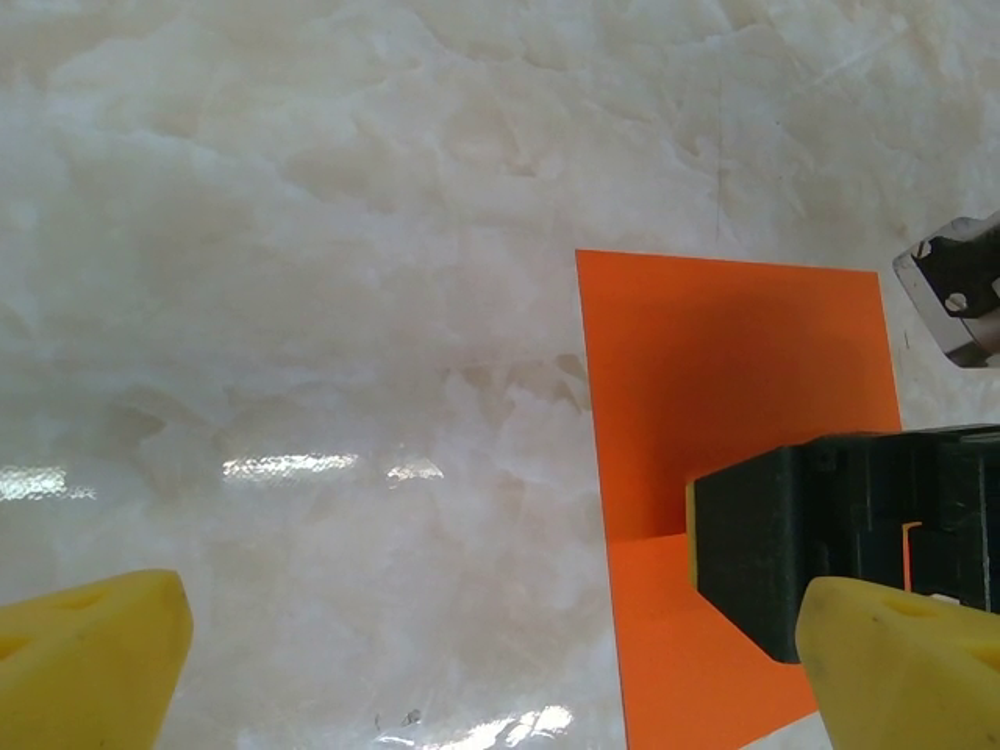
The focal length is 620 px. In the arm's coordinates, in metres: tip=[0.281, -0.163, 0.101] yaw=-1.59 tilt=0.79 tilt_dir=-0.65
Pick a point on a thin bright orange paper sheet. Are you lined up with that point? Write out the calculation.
Thin bright orange paper sheet: at (721, 360)
Going straight down, the gripper lands at: (329, 547)
Error right in the picture ≈ 0.155 m
Error up in the picture ≈ 0.067 m
Picture right, in the arm's axes = (cos(yaw), sin(yaw)) = (cos(-1.59), sin(-1.59)) = (-0.019, -1.000)
Picture up, in the arm's axes = (-sin(yaw), cos(yaw)) = (1.000, -0.019)
Move = error right · picture right + error up · picture up = 0.155 · (-0.019, -1.000) + 0.067 · (1.000, -0.019) = (0.064, -0.156) m
Target = tip + move = (0.281, -0.163) + (0.064, -0.156) = (0.345, -0.319) m
Distance to move = √(0.064² + (-0.156)²) = 0.169 m
Lined up (within 0.02 m)? 0.169 ≥ 0.02, so no
